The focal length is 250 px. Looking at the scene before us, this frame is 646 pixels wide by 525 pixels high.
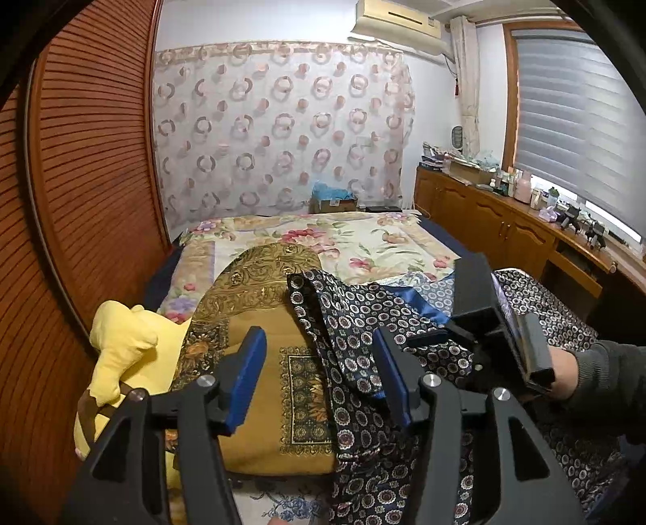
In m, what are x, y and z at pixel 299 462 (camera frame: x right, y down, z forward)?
(-0.016, 0.146, 0.144)

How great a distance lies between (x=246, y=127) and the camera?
5.330 ft

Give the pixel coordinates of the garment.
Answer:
[355,323]

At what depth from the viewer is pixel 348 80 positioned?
158.4cm

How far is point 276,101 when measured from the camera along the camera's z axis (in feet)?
5.167

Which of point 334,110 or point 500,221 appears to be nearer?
point 500,221

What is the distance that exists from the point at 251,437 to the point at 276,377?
6.0 centimetres

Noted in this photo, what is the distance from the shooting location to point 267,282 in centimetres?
30.1

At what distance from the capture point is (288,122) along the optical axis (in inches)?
66.58

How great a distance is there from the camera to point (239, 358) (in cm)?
8.9

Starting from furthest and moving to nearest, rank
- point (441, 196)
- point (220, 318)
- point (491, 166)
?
1. point (441, 196)
2. point (491, 166)
3. point (220, 318)

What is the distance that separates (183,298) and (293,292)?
555mm

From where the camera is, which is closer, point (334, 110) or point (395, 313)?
point (395, 313)

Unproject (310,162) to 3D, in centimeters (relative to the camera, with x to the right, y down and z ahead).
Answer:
(-8.0, -86.2, 190.6)

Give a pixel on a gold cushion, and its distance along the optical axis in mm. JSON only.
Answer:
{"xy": [258, 291], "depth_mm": 291}

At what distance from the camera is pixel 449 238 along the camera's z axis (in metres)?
1.271

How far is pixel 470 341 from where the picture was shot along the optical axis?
14.9cm

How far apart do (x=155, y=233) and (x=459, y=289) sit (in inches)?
44.77

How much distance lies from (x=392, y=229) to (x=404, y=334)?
110.0cm
